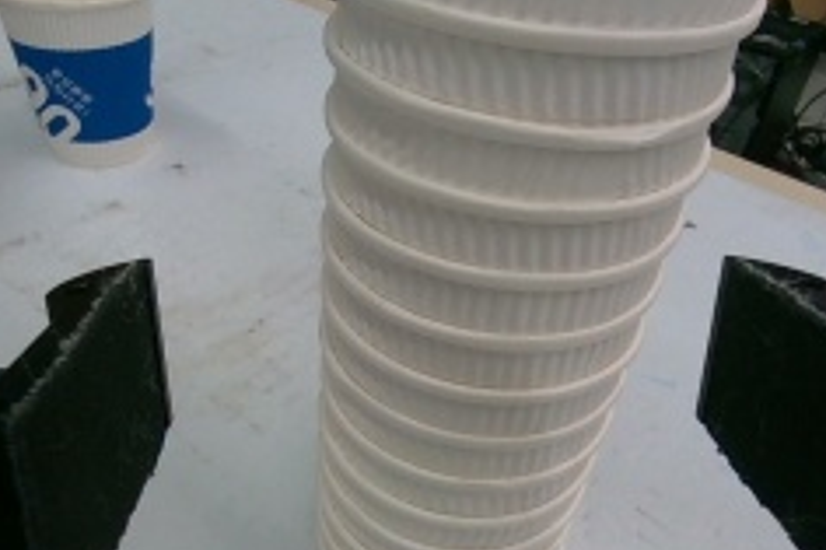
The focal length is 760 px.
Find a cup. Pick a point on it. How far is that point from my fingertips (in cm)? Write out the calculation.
Where the fingertips would meet: at (434, 390), depth ≈ 11.2 cm
Cup: at (71, 5), depth ≈ 35.9 cm
Forward = object depth - fingertip depth = 35.9 - 11.2 = 24.7 cm
Right of the fingertips ≈ -15.2 cm
Down from the fingertips ≈ -16.8 cm
Distance = sqrt(forward^2 + right^2 + down^2) = sqrt(24.7^2 + (-15.2)^2 + (-16.8)^2) = 33.5 cm
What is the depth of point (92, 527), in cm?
8.8
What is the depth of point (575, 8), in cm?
11.0
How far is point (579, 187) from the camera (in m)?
0.128
